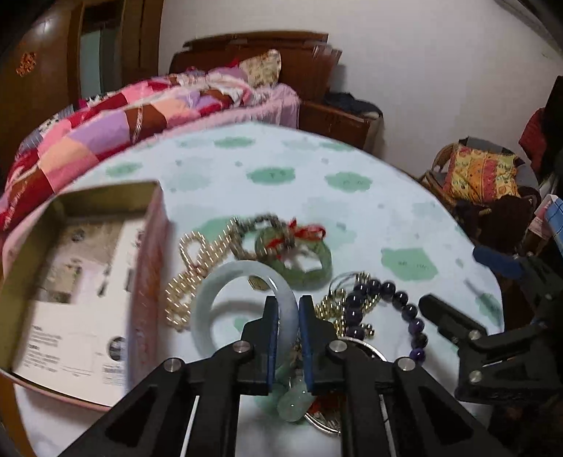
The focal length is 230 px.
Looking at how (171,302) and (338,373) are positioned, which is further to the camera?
(171,302)

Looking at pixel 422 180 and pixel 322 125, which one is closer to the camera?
pixel 422 180

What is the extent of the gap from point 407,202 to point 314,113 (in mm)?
1425

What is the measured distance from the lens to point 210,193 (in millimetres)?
256

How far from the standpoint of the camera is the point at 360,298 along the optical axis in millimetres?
155

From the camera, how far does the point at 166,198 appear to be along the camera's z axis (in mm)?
243

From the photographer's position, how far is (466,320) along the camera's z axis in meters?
0.088

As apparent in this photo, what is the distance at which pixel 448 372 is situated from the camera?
11.2 cm

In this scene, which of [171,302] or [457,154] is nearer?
[171,302]

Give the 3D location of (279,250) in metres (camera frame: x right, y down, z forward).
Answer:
(-0.002, 0.018, 0.183)

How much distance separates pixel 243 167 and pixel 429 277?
26.9cm

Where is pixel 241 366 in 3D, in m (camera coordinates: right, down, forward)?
(-0.014, 0.047, 0.066)

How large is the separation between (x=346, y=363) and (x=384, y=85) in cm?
192.2

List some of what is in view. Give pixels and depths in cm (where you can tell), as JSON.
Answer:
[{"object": "pale jade bangle", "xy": [208, 301]}, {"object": "jade pendant", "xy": [295, 401], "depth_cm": 10.0}, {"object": "pearl strand", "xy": [185, 281]}, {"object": "gold bead chain", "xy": [331, 310]}, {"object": "open pink tin box", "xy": [148, 284], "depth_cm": 13.1}]

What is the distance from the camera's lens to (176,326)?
136 mm

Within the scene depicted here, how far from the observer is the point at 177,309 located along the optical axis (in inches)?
5.59

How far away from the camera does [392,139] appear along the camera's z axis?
5.221 feet

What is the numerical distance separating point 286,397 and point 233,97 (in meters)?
1.362
